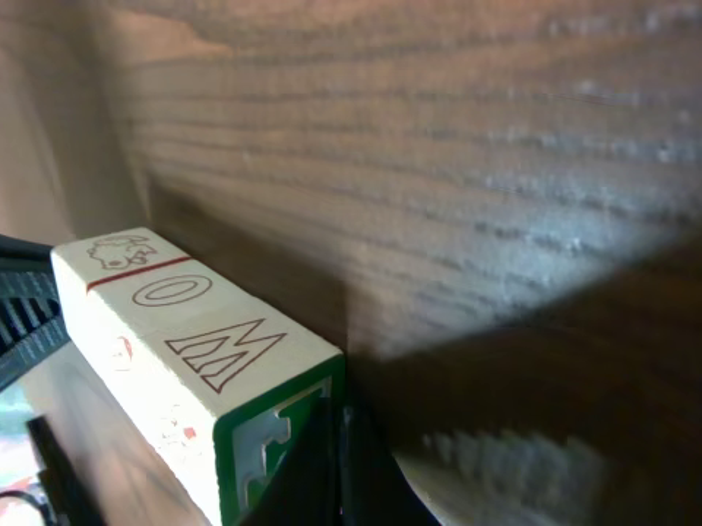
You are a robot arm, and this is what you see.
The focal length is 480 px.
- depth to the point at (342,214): 0.086 m
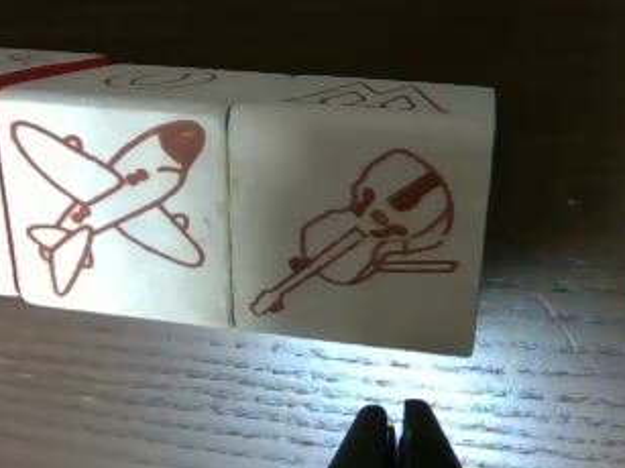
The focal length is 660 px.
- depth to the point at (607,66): 0.092 m
